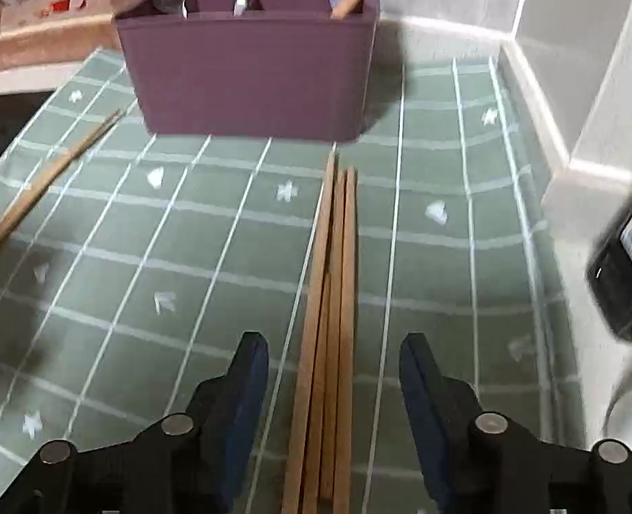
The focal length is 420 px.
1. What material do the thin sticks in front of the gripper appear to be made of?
Wood or bamboo
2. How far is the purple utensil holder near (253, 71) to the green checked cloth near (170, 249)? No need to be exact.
5 in
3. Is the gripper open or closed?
The gripper is open.
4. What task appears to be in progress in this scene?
Picking up chopstick-like sticks
